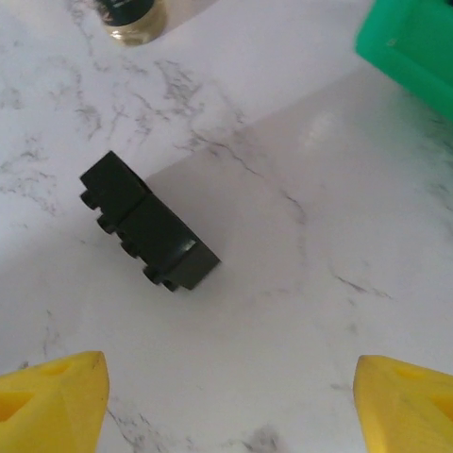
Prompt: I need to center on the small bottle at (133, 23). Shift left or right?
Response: left

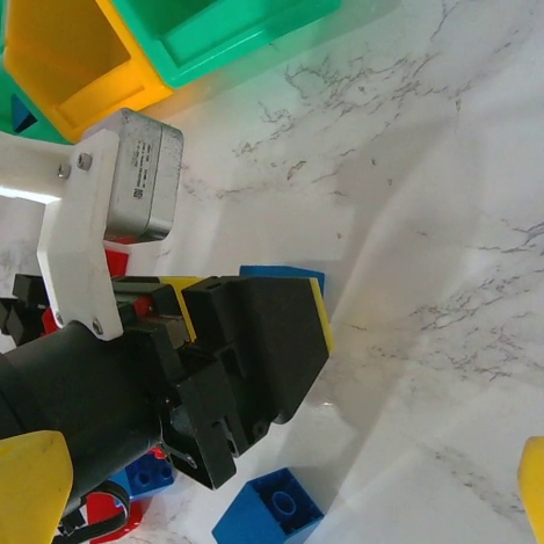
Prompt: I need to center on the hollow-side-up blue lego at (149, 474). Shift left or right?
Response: left

